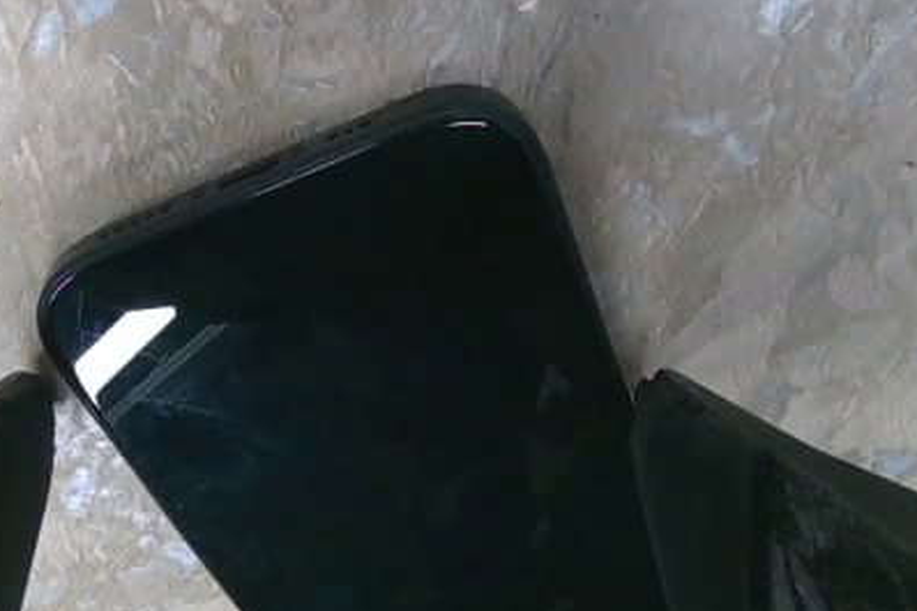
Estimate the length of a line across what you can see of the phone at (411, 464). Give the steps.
Real span: about 7.1 cm
Edge pixels: (189, 541), (625, 391)
Span in the image = sqrt((625 - 189)^2 + (541 - 391)^2) = 461 px
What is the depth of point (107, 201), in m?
0.135
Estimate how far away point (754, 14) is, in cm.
12.4
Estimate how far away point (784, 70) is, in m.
0.128
